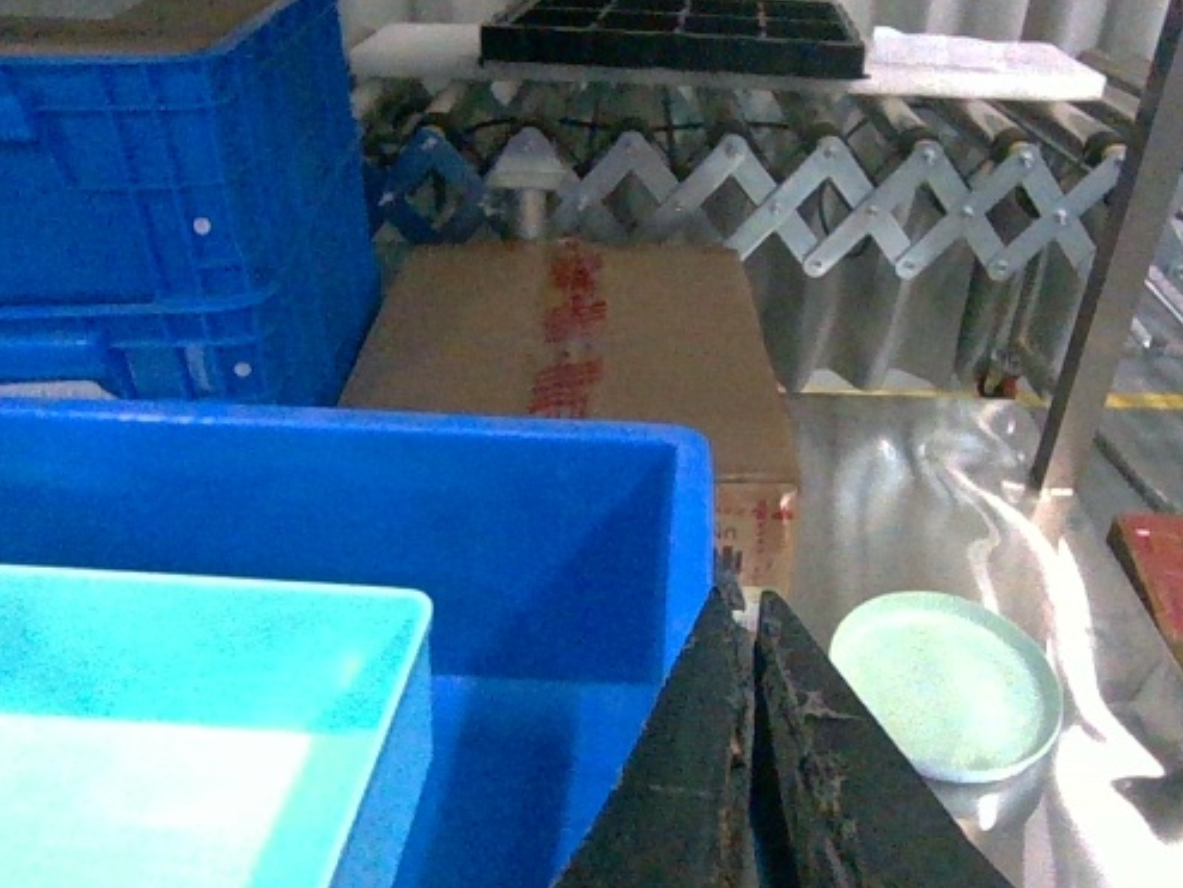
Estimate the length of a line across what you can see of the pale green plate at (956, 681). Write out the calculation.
True span ≈ 19.0 cm
Opposite edges: (886, 594), (1030, 773)
Apparent span = sqrt((1030 - 886)^2 + (773 - 594)^2) = 230 px
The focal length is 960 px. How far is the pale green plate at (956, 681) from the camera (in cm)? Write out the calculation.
Distance = focal length * true span / apparent span = 960 * 19.0 / 230 = 79.3 cm
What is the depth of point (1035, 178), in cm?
105.7
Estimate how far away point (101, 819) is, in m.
0.467
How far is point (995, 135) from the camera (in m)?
1.084
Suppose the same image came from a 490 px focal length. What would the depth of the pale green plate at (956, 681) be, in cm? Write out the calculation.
Distance = focal length * true span / apparent span = 490 * 19.0 / 230 = 40.5 cm
